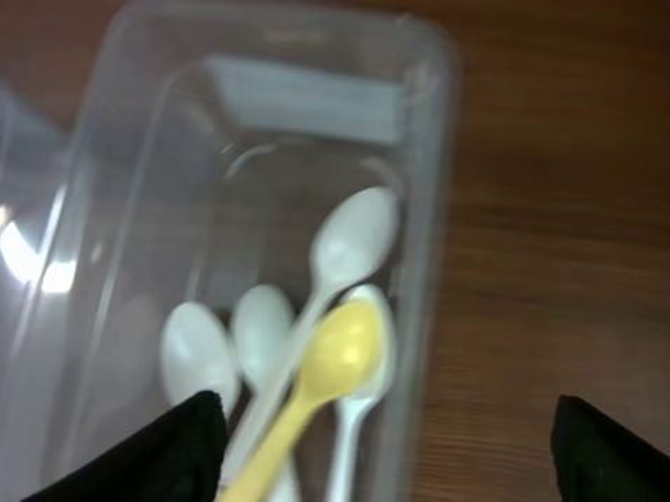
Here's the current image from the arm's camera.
If you compare the spoon @ (341, 357) and the container @ (267, 109), the one nearest the gripper jaws is the spoon.
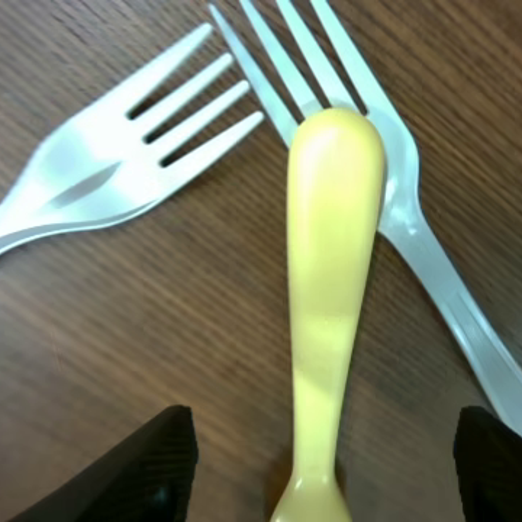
If you compare the angled fork @ (94, 180) and the spoon, the one nearest the gripper jaws is the spoon.
